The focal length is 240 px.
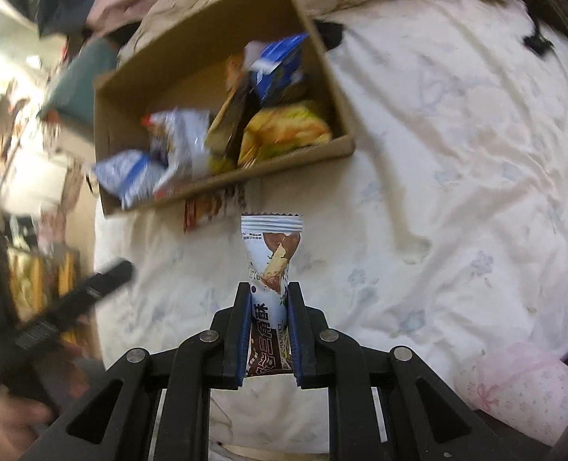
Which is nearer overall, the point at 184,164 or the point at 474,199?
the point at 474,199

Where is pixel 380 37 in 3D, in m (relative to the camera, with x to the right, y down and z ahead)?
(0.142, -0.270, 0.241)

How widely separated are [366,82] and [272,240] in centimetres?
24.5

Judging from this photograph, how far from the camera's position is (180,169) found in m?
0.221

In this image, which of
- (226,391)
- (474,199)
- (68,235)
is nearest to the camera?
(474,199)

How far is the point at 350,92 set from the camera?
0.245 m

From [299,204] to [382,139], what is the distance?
107mm

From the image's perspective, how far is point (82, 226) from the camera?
1.395 metres

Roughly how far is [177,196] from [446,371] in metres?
0.303

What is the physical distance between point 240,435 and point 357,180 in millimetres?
296

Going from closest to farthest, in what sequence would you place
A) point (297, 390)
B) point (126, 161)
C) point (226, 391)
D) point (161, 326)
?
1. point (297, 390)
2. point (226, 391)
3. point (126, 161)
4. point (161, 326)

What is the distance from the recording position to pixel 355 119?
0.234 m

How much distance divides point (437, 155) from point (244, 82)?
203 millimetres

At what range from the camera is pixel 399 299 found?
7.00 inches

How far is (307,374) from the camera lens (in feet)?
0.203

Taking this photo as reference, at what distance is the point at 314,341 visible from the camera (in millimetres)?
75

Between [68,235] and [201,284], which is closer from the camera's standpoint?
[201,284]

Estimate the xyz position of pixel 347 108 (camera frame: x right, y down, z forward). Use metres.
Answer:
(0.073, -0.136, 0.241)

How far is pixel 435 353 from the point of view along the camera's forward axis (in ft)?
0.504

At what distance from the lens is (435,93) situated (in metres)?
0.196

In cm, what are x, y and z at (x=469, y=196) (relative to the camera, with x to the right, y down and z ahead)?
(16.5, -2.9, 16.7)

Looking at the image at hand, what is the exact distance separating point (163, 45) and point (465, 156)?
340 millimetres

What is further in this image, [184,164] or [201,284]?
[201,284]
